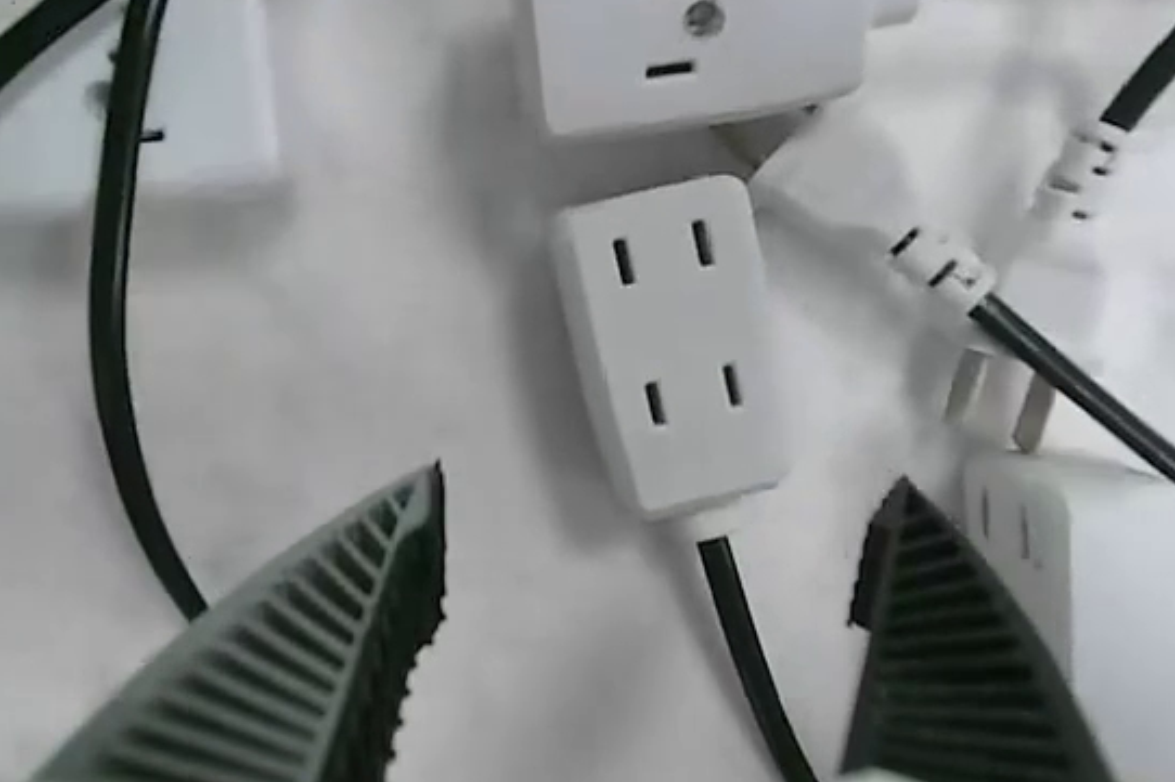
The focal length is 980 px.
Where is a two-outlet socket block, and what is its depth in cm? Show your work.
Location: (664, 336)
Edges: (642, 192), (711, 507)
Apparent size = √((711 − 642)² + (507 − 192)²) = 322 px
True size ≈ 4.5 cm
Distance = focal length × true size / apparent size = 980 × 4.5 / 322 = 13.7 cm
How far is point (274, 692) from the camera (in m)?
0.088
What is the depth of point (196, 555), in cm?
15.5
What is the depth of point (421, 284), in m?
0.147
